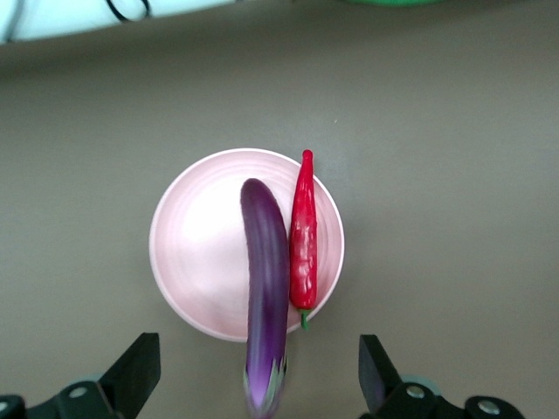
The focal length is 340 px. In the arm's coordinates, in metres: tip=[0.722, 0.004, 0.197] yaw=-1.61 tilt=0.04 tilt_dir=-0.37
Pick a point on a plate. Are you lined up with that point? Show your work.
Plate: at (196, 253)
Spot straight below the gripper: (268, 275)
Gap right in the picture: about -0.078 m
Gap up in the picture: about 0.011 m
Picture right, in the arm's axes = (cos(yaw), sin(yaw)) = (cos(-1.61), sin(-1.61)) = (-0.039, -0.999)
Picture up, in the arm's axes = (-sin(yaw), cos(yaw)) = (0.999, -0.039)
Move = gap right * picture right + gap up * picture up = -0.078 * (-0.039, -0.999) + 0.011 * (0.999, -0.039) = (0.014, 0.077) m
Goal = tip + move = (0.722, 0.004) + (0.014, 0.077) = (0.736, 0.081) m
Distance to move = sqrt(0.014^2 + 0.077^2) = 0.078 m
Lined up (within 0.02 m)? 0.078 >= 0.02, so no
